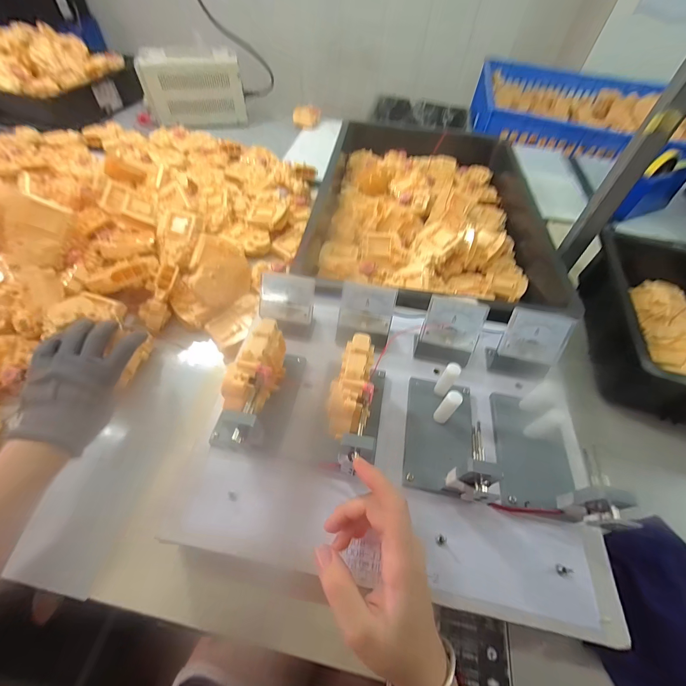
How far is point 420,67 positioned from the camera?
177.3 cm

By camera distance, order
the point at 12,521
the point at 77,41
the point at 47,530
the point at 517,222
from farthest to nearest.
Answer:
the point at 77,41, the point at 517,222, the point at 47,530, the point at 12,521

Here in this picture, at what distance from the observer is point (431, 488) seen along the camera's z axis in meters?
0.292

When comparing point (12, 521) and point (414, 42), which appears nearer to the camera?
point (12, 521)

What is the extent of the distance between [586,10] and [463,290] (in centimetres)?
222.4

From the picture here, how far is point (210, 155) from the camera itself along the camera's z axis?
0.749m

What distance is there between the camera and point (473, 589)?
10.06 inches

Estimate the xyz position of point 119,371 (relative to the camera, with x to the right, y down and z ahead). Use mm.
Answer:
(-255, 32, 345)

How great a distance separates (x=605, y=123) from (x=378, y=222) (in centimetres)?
125.7

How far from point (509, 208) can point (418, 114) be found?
37.41 inches

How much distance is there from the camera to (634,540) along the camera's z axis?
0.305 meters

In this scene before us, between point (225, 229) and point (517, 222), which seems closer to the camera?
point (225, 229)

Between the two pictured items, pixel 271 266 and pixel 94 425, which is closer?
pixel 94 425

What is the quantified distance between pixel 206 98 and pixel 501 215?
0.859m

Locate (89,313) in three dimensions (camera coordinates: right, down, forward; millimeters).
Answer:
(-314, -36, 375)

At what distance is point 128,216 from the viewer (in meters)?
0.499

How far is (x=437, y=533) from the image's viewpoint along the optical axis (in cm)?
27.5

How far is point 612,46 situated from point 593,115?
49.5cm

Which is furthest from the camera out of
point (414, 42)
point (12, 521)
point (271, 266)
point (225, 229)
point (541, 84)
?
point (414, 42)

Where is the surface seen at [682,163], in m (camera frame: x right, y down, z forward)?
(0.772, -0.409, 0.690)

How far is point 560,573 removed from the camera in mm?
262

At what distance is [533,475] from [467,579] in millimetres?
117

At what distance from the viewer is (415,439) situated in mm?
323
